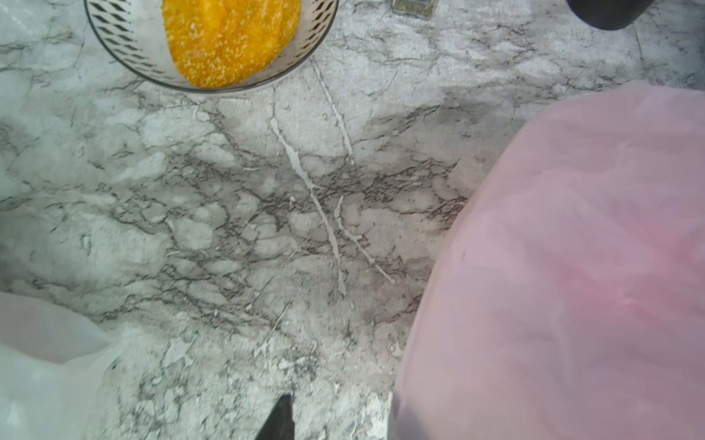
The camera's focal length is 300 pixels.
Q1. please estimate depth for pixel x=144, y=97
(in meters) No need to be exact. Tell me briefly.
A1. 0.25m.

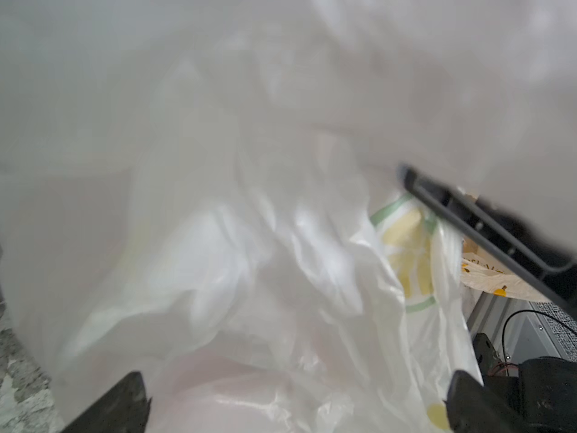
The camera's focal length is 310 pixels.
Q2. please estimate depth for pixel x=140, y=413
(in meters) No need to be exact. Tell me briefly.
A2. 0.08m.

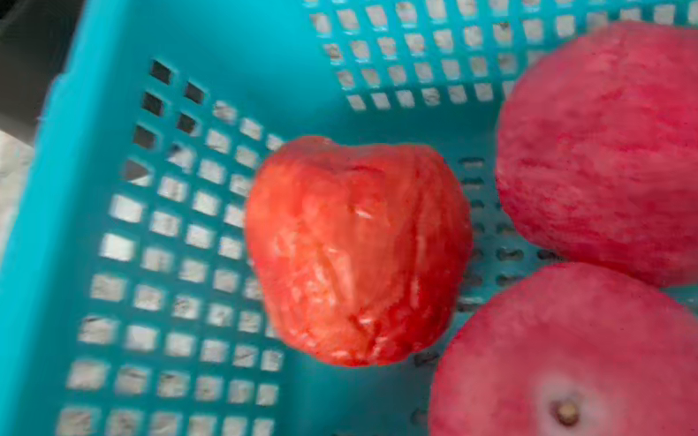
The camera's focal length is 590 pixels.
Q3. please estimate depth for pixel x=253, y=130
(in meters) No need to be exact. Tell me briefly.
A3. 0.23m.

